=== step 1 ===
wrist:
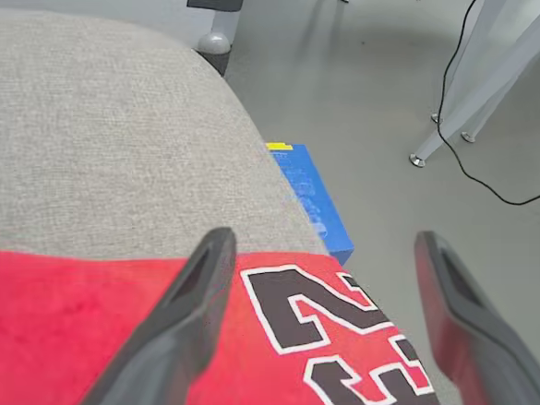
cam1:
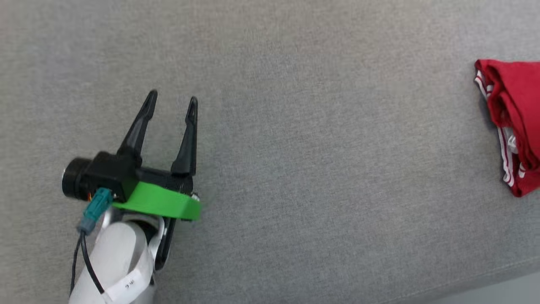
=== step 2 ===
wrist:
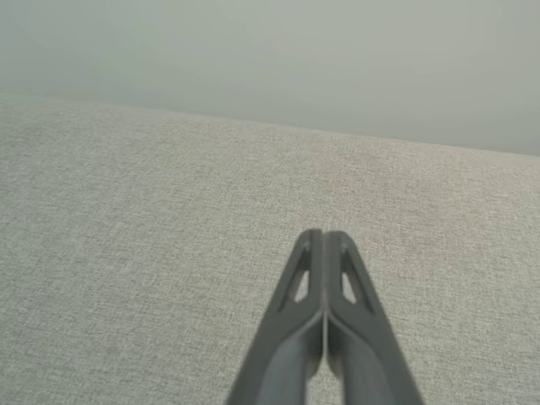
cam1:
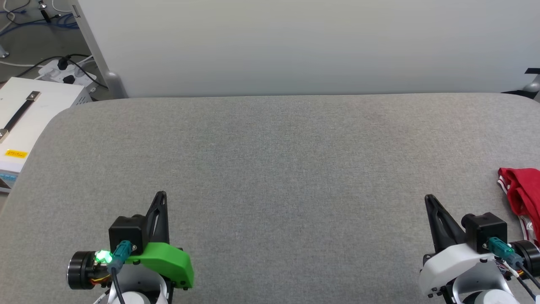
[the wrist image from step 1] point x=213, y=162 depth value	30.6 cm
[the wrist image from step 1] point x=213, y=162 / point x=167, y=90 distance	7.9 cm
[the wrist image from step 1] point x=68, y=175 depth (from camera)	25.1 cm
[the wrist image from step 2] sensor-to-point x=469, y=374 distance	23.5 cm
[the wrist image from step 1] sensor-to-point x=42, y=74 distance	30.3 cm
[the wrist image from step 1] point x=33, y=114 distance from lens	27.4 cm
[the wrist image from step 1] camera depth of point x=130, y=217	24.7 cm
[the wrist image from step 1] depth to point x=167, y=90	34.6 cm
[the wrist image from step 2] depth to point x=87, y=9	69.2 cm
